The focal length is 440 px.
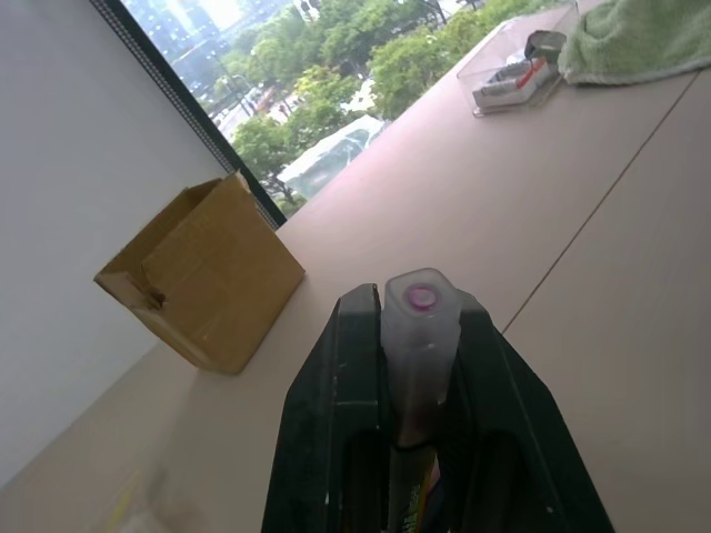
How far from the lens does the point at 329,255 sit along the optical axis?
48.0cm

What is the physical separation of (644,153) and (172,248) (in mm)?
363

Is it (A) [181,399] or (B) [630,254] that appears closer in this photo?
(B) [630,254]

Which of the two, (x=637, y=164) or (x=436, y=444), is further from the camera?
(x=637, y=164)

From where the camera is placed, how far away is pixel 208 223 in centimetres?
36.4

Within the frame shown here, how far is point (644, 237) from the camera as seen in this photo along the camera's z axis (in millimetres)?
273

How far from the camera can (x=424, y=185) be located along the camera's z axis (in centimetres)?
47.4

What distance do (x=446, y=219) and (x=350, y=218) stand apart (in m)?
0.146

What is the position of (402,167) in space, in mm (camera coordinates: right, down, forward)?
(55, -130, 543)

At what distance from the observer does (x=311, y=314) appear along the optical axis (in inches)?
16.58

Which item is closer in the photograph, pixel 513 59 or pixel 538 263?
pixel 538 263

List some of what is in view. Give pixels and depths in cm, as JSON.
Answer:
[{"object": "pen", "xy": [419, 332], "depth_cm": 6.5}]

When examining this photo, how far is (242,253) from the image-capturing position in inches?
15.37

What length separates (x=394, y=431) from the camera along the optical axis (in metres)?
0.072

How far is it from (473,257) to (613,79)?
0.230m

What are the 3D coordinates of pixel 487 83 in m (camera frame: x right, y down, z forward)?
(0.144, -0.211, 0.490)

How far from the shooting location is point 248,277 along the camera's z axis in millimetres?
397
